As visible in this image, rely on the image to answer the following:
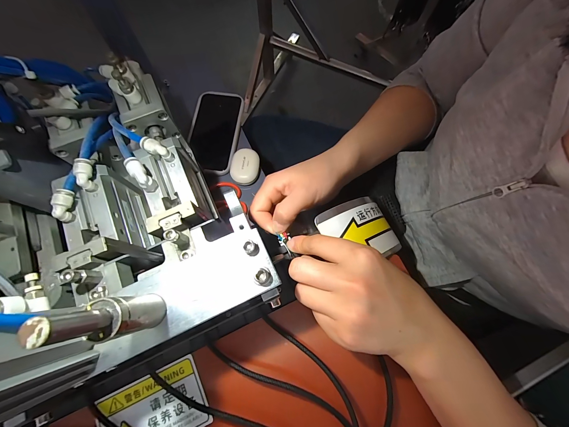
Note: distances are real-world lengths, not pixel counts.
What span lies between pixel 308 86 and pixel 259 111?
28.6 cm

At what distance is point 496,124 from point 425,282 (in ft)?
0.62

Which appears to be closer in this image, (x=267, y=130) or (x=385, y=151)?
(x=385, y=151)

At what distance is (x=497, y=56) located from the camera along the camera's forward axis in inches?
7.32

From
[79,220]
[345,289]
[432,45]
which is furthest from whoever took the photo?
[432,45]

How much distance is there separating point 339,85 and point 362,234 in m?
1.29

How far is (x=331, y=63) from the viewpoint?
92.7 centimetres

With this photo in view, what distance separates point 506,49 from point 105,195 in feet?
1.13

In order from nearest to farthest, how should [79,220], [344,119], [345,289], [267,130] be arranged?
[345,289] < [79,220] < [267,130] < [344,119]

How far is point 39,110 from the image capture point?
0.22 meters

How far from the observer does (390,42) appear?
1.09 m

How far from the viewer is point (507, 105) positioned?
0.561ft

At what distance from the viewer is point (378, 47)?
1.15 m

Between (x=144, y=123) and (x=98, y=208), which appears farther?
(x=144, y=123)

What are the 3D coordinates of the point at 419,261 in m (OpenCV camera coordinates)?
(0.167, 0.059, 0.304)

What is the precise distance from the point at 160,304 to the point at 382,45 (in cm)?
138.3

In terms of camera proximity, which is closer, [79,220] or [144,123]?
[79,220]

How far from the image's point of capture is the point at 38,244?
0.836ft

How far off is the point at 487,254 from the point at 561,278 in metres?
0.04

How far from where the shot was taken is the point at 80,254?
0.18 metres

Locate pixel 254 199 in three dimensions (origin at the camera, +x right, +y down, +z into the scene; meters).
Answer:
(-0.030, -0.014, 0.249)

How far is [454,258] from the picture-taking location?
0.26 m

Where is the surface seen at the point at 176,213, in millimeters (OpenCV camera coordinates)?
(-86, 0, 196)
